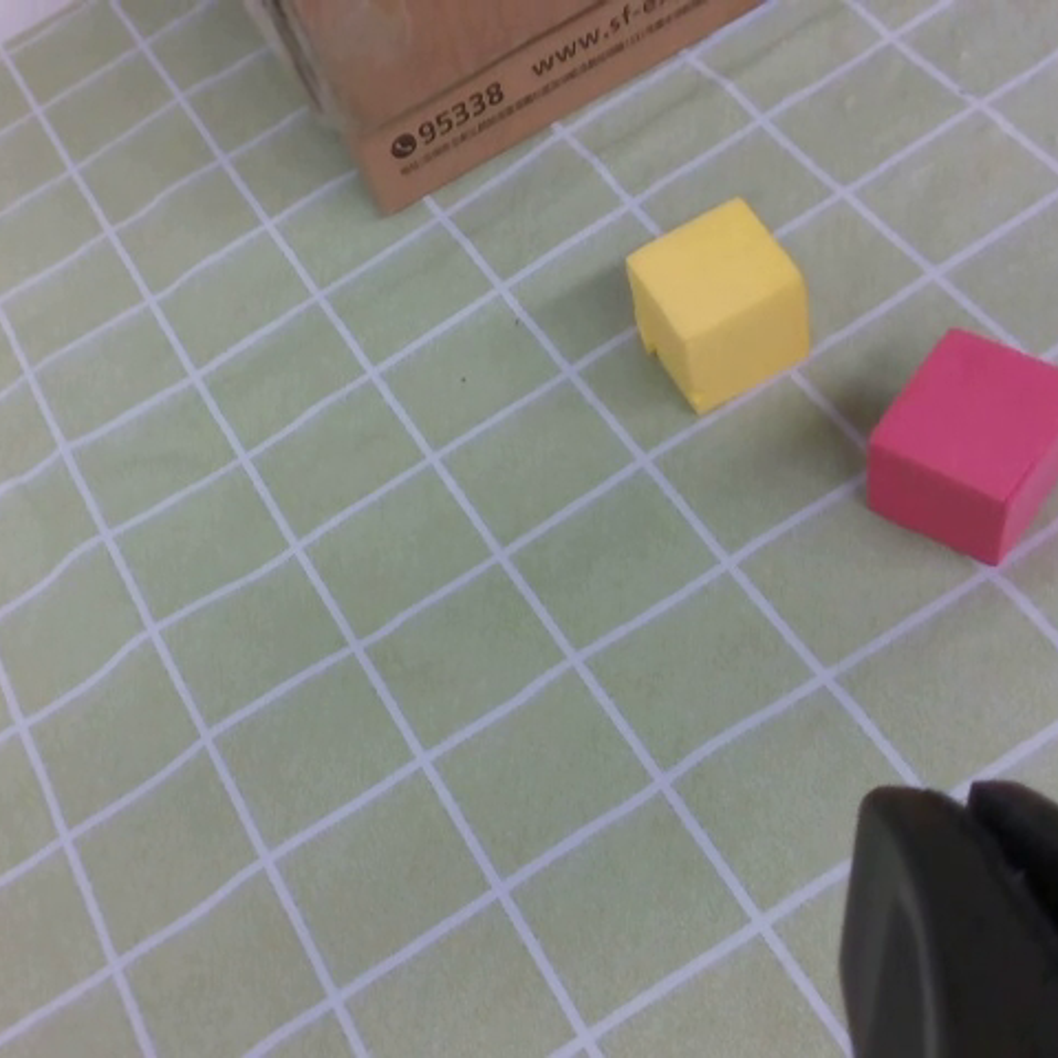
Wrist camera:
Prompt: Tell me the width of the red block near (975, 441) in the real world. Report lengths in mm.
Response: It's about 44 millimeters across.

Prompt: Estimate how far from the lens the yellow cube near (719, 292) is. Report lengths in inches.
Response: Looks like 13.6 inches.

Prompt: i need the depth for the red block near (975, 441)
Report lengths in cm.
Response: 30.8 centimeters or so.

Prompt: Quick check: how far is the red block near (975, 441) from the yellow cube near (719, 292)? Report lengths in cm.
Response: That's roughly 7.5 centimeters.

